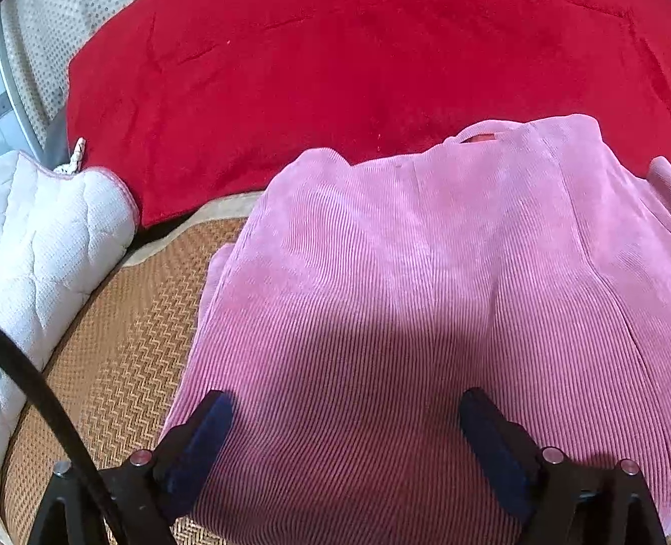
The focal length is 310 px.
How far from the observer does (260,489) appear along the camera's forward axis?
96 mm

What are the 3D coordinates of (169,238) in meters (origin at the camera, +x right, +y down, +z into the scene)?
(-0.213, -0.048, 0.355)

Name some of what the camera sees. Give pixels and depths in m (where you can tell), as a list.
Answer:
- quilted white cushion [17,263]
- red blanket [370,63]: 0.312 m
- rough woven straw mat [133,344]: 0.202 m

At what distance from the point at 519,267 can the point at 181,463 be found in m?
0.158

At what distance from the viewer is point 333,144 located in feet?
1.126

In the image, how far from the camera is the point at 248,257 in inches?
7.06

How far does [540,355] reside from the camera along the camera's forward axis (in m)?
0.101

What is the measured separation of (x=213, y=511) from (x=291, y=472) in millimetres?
38

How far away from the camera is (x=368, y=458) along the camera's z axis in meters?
0.103

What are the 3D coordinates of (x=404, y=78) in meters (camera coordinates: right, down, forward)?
(0.080, -0.234, 0.310)

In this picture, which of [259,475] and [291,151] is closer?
[259,475]

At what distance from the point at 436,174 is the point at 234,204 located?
225mm

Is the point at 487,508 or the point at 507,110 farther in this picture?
the point at 507,110

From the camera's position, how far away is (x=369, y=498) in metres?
0.090

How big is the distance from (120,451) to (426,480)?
0.601 ft

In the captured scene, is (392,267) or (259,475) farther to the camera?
(392,267)

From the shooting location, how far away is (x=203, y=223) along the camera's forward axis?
316mm

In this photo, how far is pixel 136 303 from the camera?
0.802 feet
